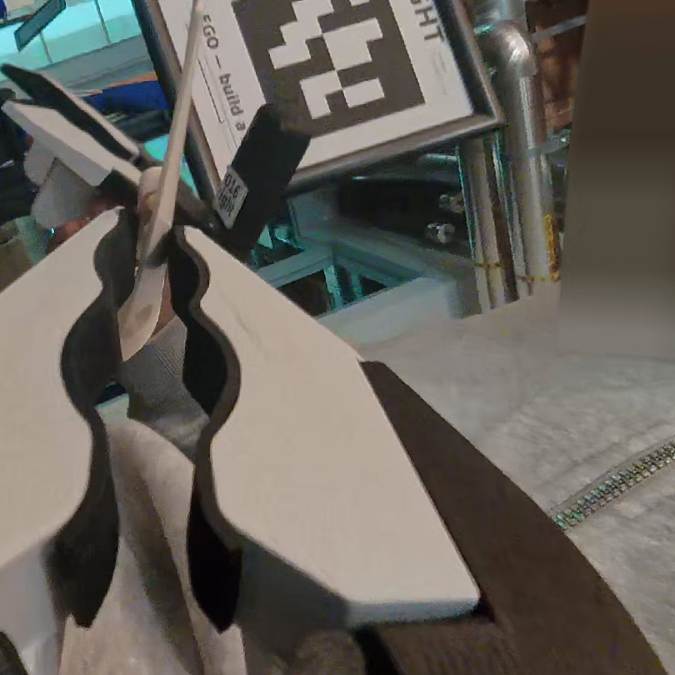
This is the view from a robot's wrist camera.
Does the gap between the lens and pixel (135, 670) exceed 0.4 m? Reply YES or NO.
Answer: NO.
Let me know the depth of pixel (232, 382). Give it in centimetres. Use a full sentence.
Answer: From the lens, pixel (232, 382) is about 9.3 cm away.
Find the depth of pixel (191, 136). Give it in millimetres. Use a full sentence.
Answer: Pixel (191, 136) appears at a camera distance of 599 mm.
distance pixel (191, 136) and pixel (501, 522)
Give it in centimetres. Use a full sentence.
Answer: A string stretched from pixel (191, 136) to pixel (501, 522) would measure 58.0 cm.
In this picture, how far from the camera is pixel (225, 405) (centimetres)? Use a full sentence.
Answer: Measured from the camera, pixel (225, 405) is 9.4 cm away.
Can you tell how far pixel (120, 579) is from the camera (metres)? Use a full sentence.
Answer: From the viewpoint of this photo, pixel (120, 579) is 0.236 m away.
